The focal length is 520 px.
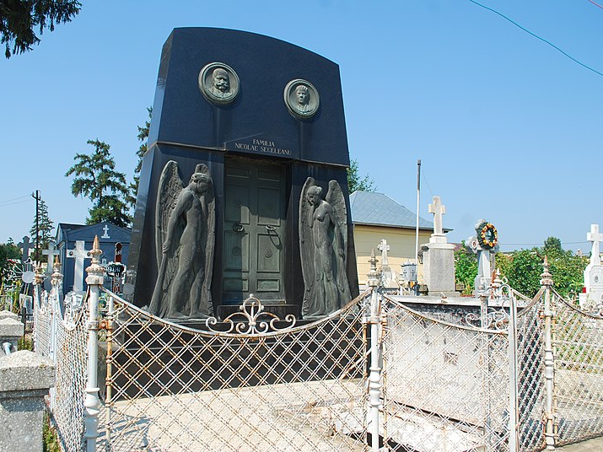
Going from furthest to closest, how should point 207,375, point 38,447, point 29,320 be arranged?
point 29,320, point 207,375, point 38,447

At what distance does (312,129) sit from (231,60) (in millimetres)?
1524

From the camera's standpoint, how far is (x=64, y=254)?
819 inches

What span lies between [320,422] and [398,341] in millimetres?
1592

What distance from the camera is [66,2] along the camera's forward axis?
9221 millimetres

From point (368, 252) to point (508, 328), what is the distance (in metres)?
20.5

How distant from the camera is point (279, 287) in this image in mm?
7346

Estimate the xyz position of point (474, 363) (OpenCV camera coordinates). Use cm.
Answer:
(155, 123, 466)

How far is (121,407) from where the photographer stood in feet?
17.5

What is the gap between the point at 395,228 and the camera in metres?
24.9

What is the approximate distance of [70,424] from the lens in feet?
11.6

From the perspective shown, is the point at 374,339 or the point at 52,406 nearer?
the point at 374,339

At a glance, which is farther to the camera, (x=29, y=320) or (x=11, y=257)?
(x=11, y=257)

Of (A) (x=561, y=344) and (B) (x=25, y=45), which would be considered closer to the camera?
(A) (x=561, y=344)

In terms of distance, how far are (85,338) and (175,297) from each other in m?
3.15

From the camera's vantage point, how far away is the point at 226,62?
7.13m

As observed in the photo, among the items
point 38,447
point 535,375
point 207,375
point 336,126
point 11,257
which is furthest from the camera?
point 11,257

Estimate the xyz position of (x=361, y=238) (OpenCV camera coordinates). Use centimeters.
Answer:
(281, 57, 2432)

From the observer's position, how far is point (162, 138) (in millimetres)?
6503

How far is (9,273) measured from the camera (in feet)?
63.1

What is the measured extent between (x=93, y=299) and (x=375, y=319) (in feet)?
6.24

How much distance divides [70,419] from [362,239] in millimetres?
21253

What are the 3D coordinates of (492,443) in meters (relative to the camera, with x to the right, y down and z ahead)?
(1.47, 1.68, 4.01)
